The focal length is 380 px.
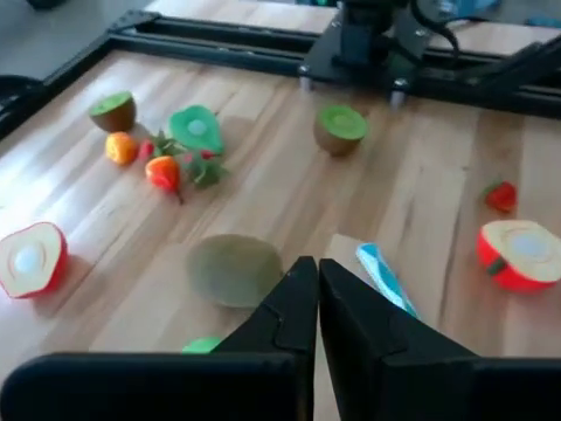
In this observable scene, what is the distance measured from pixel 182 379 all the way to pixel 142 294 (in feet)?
0.937

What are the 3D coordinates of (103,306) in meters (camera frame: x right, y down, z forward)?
(-0.139, 0.075, 0.293)

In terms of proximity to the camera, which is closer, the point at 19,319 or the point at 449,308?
the point at 449,308

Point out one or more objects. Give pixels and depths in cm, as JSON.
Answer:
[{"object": "blue-white handle", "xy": [381, 275], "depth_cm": 27.6}, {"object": "brown kiwi", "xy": [235, 269], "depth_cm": 25.8}]

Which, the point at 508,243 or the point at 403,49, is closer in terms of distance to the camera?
the point at 508,243

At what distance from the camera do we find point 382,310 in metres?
0.073

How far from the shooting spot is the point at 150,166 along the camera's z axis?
1.143 ft

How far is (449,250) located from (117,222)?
11.32 inches

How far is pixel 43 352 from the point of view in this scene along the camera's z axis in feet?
0.899

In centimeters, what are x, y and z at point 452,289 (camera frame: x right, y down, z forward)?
(12.6, 5.8, 27.5)

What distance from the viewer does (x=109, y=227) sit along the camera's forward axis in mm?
343

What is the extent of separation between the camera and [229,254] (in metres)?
0.263

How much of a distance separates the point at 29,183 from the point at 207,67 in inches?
10.04

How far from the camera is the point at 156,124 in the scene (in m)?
0.433

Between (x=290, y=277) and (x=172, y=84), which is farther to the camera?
(x=172, y=84)

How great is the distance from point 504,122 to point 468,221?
0.139m

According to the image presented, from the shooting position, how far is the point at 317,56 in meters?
0.443

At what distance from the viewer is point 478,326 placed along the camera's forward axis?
25.6 centimetres
